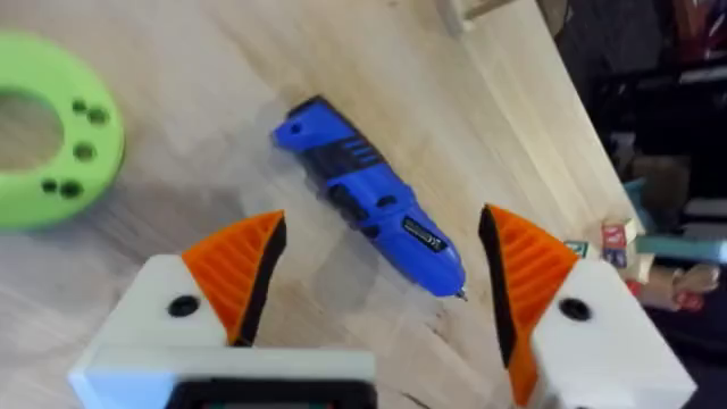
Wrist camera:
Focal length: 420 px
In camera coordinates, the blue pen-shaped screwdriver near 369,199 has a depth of 11.4 in.
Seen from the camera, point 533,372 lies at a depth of 5.2 in.
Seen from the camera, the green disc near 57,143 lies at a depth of 8.3 in.
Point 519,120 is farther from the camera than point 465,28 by 3.2 in.
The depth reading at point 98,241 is 9.0 in.
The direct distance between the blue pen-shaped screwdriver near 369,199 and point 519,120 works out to 9.8 in.
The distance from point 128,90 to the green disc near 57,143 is 1.8 in.
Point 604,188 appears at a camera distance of 22.8 in.
